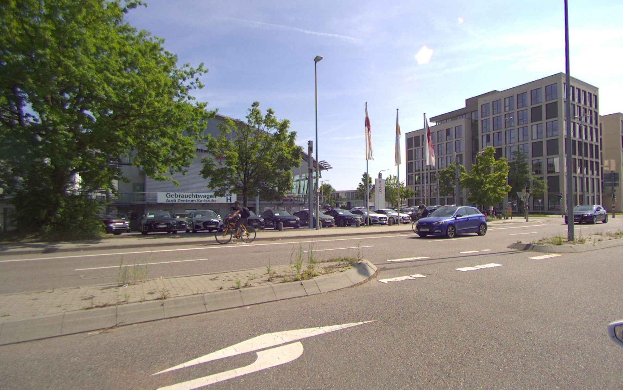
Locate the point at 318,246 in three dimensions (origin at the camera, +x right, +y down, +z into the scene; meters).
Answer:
(0.16, 1.60, 10.75)

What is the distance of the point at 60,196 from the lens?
14.1 meters

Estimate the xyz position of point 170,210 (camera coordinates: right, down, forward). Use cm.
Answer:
(-1497, 129, 3344)

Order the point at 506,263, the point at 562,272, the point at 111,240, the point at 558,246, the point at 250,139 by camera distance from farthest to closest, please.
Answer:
1. the point at 250,139
2. the point at 111,240
3. the point at 558,246
4. the point at 506,263
5. the point at 562,272

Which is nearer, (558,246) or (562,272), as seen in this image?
(562,272)

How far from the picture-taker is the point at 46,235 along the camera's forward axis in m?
13.4

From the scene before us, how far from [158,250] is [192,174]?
25.7 meters

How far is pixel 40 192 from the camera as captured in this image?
14.2 meters

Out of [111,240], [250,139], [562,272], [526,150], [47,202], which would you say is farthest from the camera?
[526,150]

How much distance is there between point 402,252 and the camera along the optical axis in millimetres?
9184

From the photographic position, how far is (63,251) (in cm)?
1066

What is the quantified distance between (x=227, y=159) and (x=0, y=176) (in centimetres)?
1092

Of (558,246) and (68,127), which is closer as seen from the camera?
(558,246)

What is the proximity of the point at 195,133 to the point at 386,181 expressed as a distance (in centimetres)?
4359

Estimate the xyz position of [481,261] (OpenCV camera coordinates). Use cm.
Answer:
(408, 149, 779)

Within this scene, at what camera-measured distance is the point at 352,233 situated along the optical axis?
54.8ft

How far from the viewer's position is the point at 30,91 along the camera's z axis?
10.3 meters

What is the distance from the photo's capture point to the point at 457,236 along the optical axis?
544 inches

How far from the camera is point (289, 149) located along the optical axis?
1858cm

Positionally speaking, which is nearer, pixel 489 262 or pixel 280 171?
pixel 489 262

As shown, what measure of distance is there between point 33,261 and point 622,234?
1953cm

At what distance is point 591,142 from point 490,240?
80887 millimetres

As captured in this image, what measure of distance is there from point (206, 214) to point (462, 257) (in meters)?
15.8
